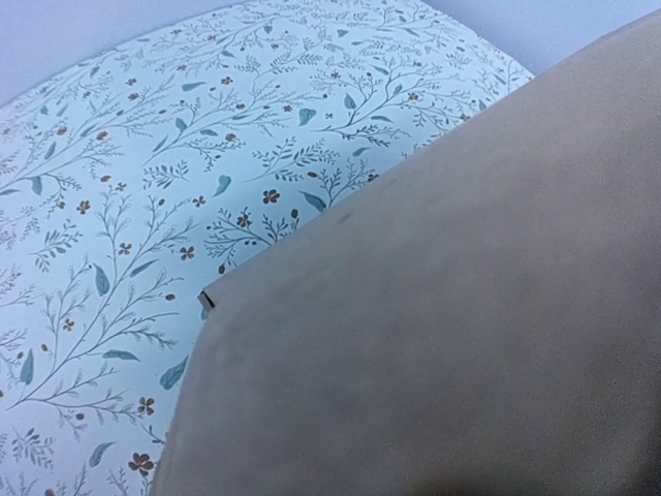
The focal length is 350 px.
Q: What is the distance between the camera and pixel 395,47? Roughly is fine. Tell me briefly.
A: The range from the camera to pixel 395,47 is 19 in.
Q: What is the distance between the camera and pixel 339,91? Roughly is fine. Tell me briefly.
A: The range from the camera to pixel 339,91 is 16 in.
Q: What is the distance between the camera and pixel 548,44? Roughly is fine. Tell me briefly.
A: The range from the camera to pixel 548,44 is 20 in.
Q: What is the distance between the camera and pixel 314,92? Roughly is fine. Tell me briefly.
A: The range from the camera to pixel 314,92 is 16 in.
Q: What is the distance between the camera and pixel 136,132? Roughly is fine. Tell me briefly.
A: The range from the camera to pixel 136,132 is 14 in.
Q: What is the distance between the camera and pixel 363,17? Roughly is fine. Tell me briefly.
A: The range from the camera to pixel 363,17 is 21 in.
